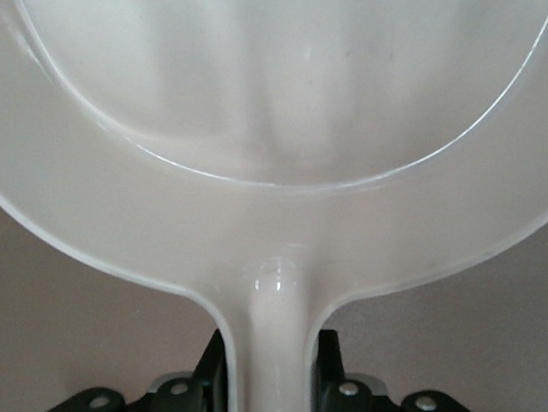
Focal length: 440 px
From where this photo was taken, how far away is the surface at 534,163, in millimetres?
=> 131 millimetres.
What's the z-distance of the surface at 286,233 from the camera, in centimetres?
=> 16.5 centimetres.
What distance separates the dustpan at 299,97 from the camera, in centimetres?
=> Estimated at 17.1 centimetres.
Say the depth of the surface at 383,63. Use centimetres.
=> Approximately 16.1 centimetres.
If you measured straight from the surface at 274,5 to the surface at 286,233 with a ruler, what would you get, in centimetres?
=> Just about 8.3 centimetres.
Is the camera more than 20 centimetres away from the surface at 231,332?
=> no
